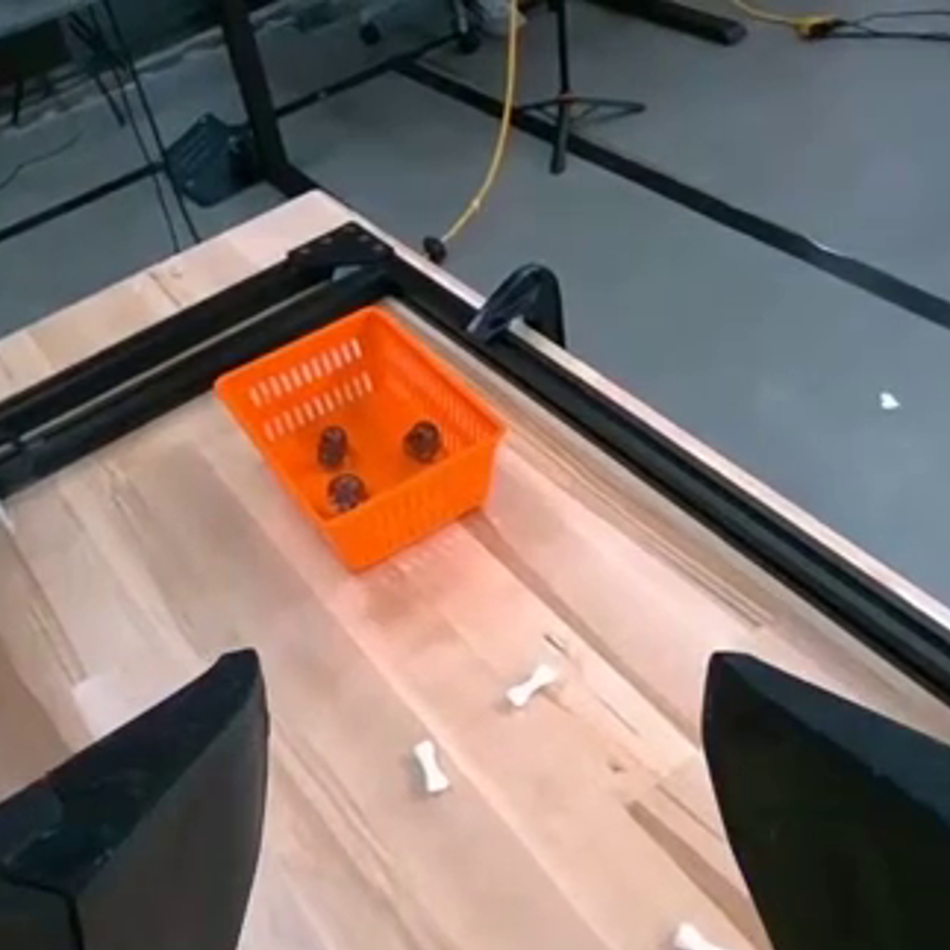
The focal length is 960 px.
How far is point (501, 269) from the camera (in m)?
2.206
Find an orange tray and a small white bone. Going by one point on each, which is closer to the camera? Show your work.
Orange tray: pixel (357, 380), depth ≈ 60.5 cm
Small white bone: pixel (692, 942), depth ≈ 36.2 cm
Compare the depths: 36.2 < 60.5
Answer: small white bone
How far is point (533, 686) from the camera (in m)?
0.451
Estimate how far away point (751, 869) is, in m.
0.094
